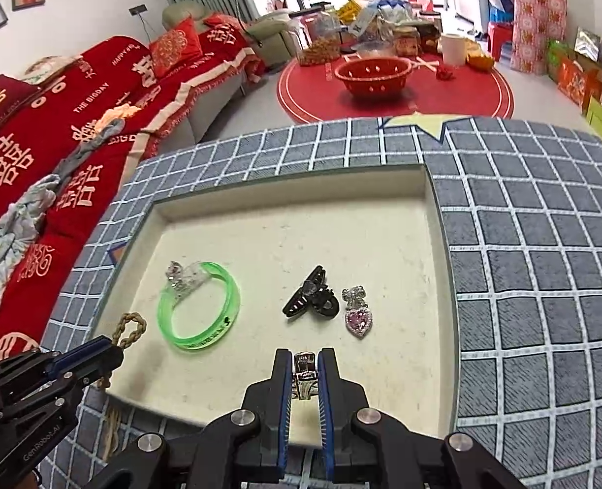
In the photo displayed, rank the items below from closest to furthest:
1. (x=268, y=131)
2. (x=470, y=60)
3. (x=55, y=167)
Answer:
(x=268, y=131) < (x=470, y=60) < (x=55, y=167)

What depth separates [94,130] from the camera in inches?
45.56

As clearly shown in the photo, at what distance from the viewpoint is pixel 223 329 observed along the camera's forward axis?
215mm

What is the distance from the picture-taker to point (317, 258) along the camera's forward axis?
0.241 meters

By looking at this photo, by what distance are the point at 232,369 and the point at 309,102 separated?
0.691 m

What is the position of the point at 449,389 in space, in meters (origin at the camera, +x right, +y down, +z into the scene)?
(0.081, 0.076, 0.136)

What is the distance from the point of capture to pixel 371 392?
0.166 m

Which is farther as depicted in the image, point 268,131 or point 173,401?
point 268,131

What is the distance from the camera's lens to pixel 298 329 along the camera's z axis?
0.676 feet

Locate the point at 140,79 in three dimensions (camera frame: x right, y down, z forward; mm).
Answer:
(-1052, -1134, 1596)

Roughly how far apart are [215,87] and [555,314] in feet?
5.929

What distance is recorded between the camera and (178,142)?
1.249m

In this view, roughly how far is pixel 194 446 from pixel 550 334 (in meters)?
0.218

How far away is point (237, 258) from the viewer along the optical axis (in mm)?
266

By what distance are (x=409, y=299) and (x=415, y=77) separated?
28.90 inches

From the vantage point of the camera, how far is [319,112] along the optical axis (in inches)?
26.14

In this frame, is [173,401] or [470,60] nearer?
[173,401]

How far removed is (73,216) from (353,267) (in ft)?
3.183

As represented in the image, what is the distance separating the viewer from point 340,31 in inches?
37.68

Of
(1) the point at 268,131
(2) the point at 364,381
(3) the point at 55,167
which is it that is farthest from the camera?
(3) the point at 55,167

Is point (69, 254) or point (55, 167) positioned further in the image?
point (55, 167)

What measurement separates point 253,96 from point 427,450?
2328 millimetres

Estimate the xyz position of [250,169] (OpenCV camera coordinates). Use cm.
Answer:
(-6.1, -9.2, 35.9)
